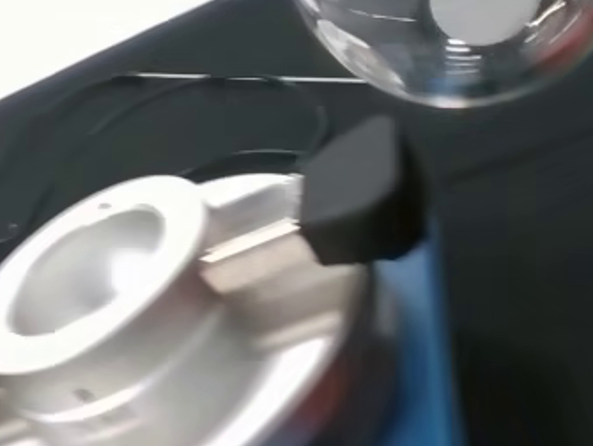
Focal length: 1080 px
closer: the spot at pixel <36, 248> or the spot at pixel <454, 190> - the spot at pixel <36, 248>
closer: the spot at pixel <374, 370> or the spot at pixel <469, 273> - the spot at pixel <374, 370>
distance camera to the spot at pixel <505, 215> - 434 mm
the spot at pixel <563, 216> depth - 416 mm
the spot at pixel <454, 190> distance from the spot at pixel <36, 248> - 203 mm
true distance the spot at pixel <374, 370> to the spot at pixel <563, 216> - 161 mm
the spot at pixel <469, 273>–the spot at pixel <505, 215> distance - 34 mm
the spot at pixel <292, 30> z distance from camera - 683 mm
